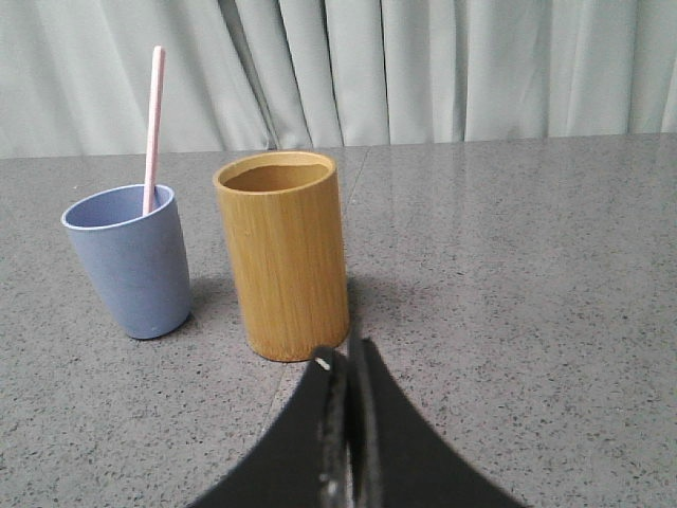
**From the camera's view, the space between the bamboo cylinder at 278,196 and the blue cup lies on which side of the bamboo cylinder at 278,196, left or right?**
Left.

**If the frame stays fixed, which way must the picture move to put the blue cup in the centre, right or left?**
Right.

